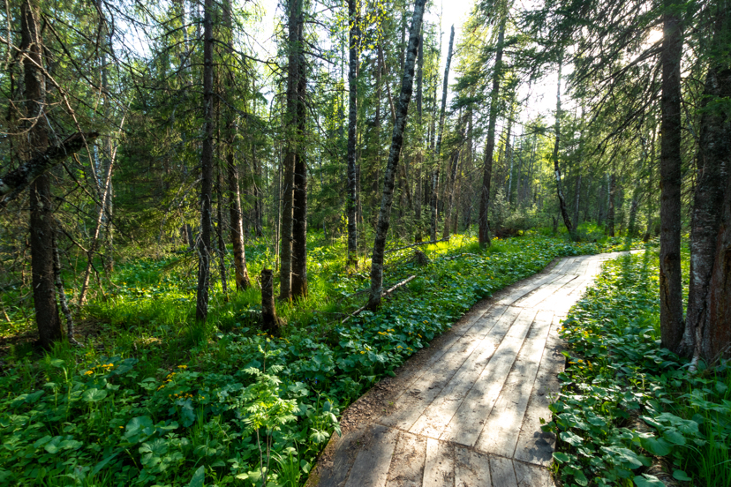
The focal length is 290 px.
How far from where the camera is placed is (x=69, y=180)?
4.78 meters

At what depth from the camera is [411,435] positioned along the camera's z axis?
2746mm

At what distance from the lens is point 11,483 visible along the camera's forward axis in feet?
7.13

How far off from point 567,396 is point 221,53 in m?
7.36

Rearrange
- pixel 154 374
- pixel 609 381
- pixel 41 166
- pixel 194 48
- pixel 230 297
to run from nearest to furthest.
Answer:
pixel 41 166
pixel 609 381
pixel 154 374
pixel 194 48
pixel 230 297

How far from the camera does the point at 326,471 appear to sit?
2.37 metres

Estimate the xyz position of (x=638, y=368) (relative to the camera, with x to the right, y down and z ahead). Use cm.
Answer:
(310, 142, 334)

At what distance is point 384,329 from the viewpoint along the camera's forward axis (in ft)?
15.5

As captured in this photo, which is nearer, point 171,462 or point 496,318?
point 171,462

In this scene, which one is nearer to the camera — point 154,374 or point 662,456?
point 662,456

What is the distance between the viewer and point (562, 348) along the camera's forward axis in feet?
14.3

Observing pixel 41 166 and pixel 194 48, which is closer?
pixel 41 166

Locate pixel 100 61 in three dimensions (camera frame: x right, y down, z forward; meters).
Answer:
(-4.16, -2.86, 4.61)

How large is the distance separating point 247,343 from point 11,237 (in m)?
3.80

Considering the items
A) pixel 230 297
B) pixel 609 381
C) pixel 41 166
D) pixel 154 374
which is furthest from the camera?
pixel 230 297

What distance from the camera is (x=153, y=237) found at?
5.34 m

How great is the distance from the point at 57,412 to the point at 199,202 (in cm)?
318

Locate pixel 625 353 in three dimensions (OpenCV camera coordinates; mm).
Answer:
(3371, 1425, 3814)

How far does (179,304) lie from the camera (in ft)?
20.9

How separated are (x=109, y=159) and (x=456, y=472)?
19.0ft

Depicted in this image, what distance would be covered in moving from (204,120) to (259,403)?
4366 millimetres

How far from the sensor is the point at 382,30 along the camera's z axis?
6957 millimetres

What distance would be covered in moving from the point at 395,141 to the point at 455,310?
11.4 feet
